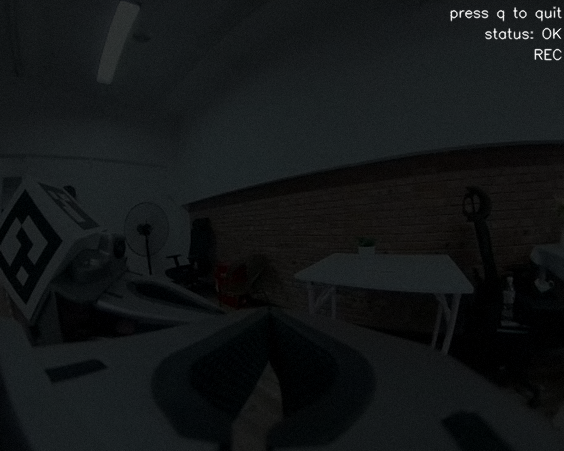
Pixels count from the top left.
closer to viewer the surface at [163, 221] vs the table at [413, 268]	the table at [413, 268]
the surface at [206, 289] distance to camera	267 centimetres
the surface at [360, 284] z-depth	77 centimetres
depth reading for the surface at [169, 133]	293 centimetres
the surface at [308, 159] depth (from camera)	154 centimetres
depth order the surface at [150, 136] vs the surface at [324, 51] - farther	the surface at [150, 136]
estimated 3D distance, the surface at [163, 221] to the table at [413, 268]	312 centimetres
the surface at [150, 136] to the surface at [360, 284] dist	378 centimetres
